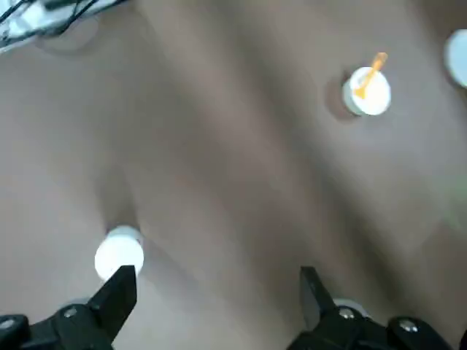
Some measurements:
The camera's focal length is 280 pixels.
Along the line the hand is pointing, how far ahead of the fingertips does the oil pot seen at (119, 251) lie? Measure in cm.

21.9 centimeters

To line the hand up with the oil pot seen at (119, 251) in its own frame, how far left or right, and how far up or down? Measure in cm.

Left 15.3 centimeters, down 7.7 centimeters

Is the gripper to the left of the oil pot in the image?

Nope

